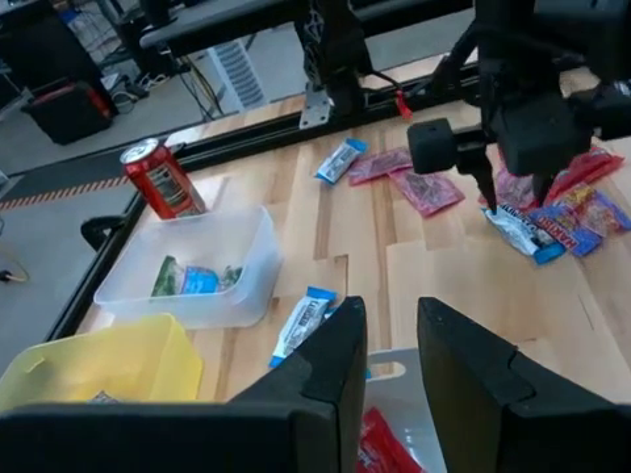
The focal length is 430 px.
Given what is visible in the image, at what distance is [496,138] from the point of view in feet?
1.114

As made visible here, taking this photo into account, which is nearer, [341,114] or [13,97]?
[341,114]

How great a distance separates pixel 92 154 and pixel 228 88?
193.5cm

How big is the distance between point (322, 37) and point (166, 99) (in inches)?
148.11

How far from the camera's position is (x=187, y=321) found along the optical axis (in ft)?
1.531

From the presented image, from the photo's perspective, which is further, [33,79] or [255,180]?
[33,79]

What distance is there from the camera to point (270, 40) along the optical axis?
3912 millimetres

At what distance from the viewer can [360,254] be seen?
0.477 meters

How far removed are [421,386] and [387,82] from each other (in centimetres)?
56.6

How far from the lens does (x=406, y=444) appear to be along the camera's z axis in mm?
311

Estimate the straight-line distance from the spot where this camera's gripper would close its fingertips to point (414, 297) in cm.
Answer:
31.1

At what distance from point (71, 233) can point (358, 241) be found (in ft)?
8.823

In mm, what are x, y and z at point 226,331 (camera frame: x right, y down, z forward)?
(-94, 102, 466)

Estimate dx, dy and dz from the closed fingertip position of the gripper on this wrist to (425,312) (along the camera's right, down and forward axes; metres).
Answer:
(0.005, -0.003, -0.012)

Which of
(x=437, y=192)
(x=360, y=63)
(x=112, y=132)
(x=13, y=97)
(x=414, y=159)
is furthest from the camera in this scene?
(x=13, y=97)

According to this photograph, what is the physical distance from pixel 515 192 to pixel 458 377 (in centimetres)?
42.9

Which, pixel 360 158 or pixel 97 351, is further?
pixel 360 158

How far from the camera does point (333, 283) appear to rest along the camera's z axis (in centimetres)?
46.1

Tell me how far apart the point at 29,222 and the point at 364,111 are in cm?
308.9

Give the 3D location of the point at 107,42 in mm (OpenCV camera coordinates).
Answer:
(-2114, -1979, 4539)

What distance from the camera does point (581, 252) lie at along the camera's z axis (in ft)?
1.204

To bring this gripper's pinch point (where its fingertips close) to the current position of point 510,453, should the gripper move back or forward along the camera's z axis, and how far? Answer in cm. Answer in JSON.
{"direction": "back", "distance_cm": 5.4}

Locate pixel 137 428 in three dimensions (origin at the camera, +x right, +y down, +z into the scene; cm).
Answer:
(-1.5, 1.6, 3.7)

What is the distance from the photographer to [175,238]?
0.570m

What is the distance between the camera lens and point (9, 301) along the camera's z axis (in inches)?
94.27

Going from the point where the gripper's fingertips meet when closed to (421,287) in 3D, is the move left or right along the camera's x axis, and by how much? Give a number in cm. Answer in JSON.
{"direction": "right", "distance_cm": 8.5}

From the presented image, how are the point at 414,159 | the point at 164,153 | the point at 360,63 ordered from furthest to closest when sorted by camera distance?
the point at 360,63
the point at 164,153
the point at 414,159
